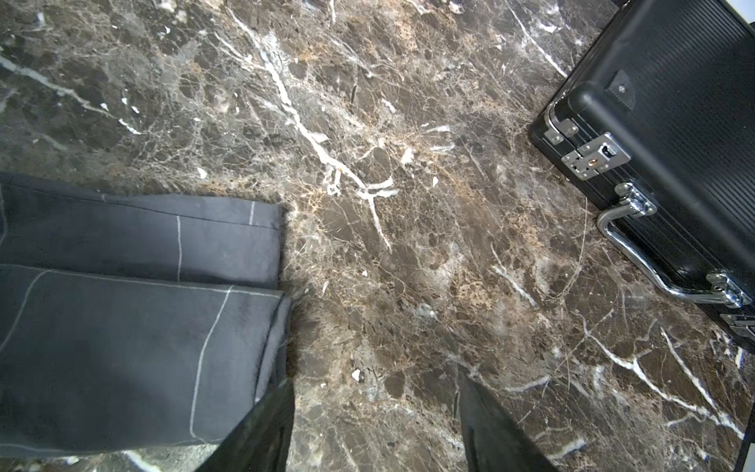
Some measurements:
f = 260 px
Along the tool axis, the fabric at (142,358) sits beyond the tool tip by 5 centimeters.
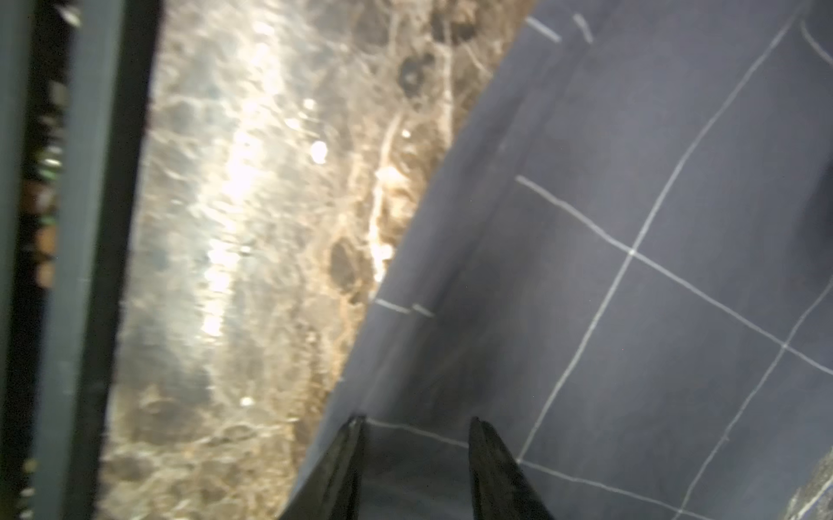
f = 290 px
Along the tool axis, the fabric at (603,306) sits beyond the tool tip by 3 centimeters.
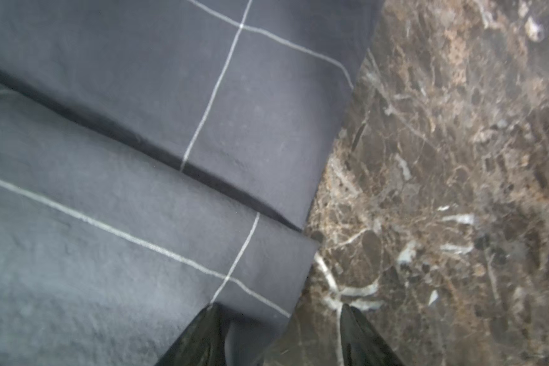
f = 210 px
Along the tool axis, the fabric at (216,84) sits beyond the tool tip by 4 centimeters.
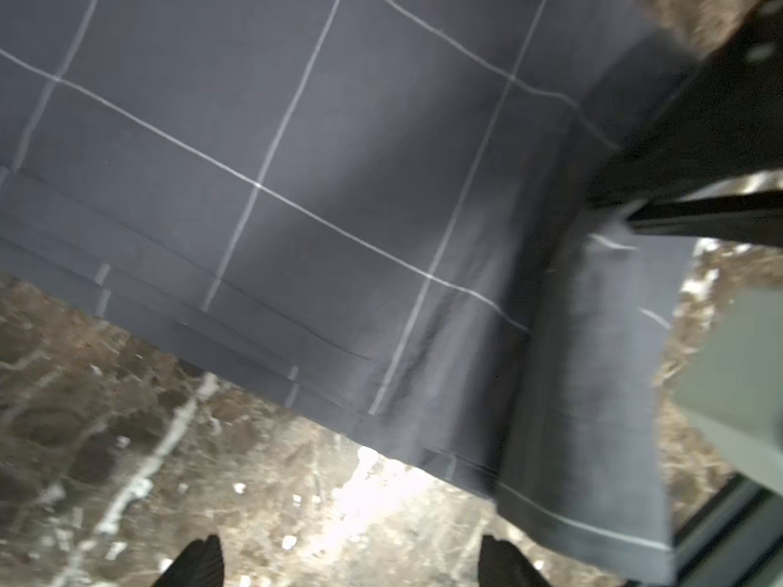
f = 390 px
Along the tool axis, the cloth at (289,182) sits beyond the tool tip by 10 centimeters.
